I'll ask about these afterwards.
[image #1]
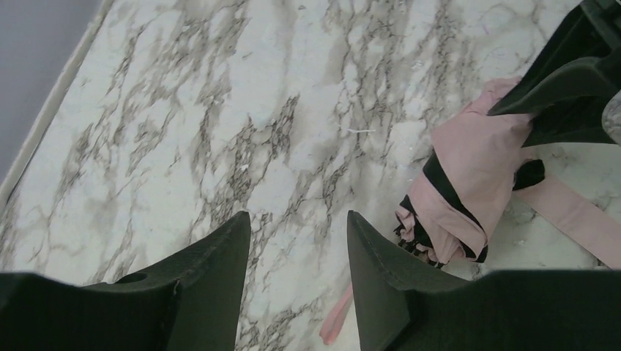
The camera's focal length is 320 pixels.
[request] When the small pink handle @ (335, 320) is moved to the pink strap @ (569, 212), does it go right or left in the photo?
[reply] right
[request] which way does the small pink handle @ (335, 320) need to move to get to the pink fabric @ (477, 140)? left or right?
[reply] right
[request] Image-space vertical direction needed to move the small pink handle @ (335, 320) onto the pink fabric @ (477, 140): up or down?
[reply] up
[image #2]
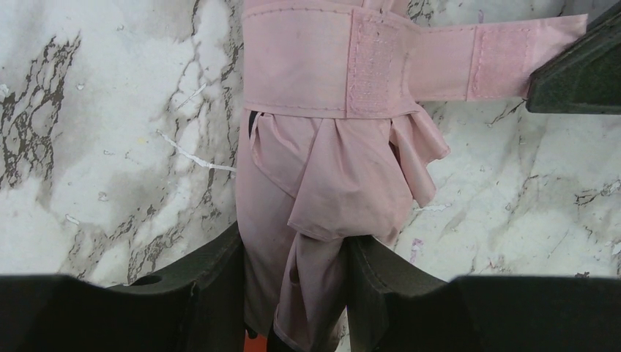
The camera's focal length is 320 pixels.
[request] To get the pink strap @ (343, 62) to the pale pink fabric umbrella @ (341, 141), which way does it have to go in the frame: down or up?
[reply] down
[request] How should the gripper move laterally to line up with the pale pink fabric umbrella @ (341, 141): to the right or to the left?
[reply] right
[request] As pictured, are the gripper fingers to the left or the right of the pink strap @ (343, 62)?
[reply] left
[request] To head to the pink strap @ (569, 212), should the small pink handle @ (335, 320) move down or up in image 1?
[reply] up
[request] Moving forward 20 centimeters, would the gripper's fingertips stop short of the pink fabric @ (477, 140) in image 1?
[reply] no
